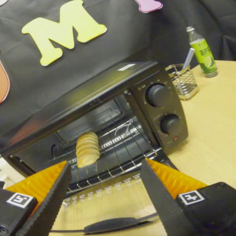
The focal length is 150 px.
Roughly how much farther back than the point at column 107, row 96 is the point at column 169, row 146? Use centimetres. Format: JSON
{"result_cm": 5.2}
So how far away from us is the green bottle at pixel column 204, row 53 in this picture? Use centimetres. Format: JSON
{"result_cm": 36.8}
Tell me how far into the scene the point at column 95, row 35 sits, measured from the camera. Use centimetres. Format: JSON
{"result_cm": 55.2}
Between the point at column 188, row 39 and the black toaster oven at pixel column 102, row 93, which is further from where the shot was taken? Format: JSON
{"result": "point at column 188, row 39"}
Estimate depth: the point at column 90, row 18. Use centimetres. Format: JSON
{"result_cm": 53.3}
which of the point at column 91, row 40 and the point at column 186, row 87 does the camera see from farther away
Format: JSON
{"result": "point at column 91, row 40"}
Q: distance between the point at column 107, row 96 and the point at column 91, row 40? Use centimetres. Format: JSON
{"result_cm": 51.5}
